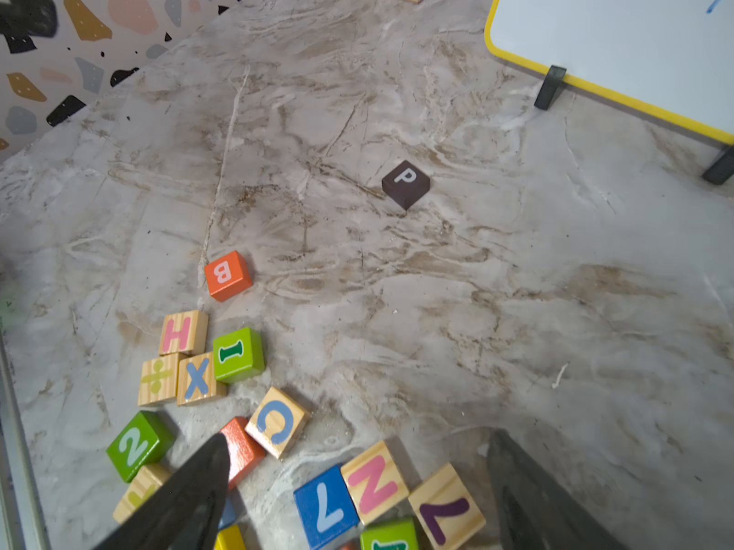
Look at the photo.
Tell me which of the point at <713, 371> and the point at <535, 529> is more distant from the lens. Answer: the point at <713, 371>
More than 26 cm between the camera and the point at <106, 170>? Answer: yes
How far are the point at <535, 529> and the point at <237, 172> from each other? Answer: 33.7 cm
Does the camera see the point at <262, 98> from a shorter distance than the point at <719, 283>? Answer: no
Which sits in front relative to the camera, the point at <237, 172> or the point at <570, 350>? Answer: the point at <570, 350>
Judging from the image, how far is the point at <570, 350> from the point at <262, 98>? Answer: 38.6 cm
